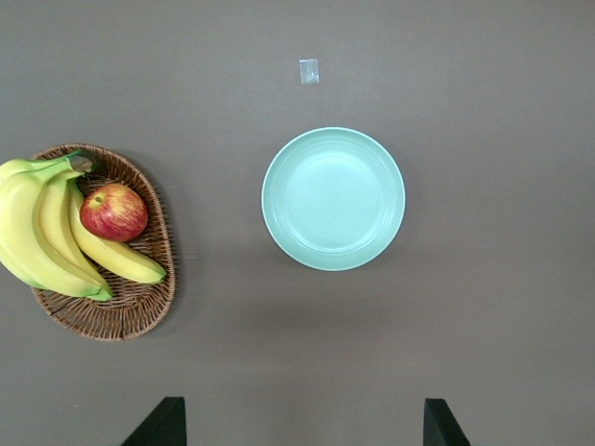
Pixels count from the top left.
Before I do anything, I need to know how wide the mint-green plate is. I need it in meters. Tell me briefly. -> Around 0.197 meters across.
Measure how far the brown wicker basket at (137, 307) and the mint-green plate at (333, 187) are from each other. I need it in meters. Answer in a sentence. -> That's roughly 0.344 meters.
